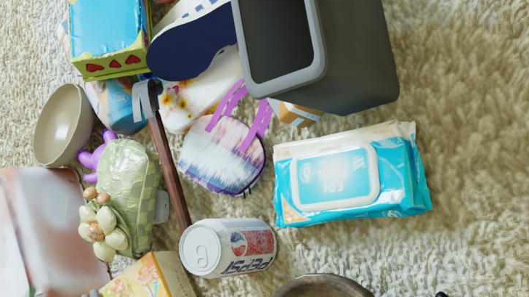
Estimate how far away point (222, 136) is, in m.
0.92
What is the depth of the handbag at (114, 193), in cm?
100.5
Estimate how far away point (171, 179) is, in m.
0.96
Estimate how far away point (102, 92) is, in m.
1.07
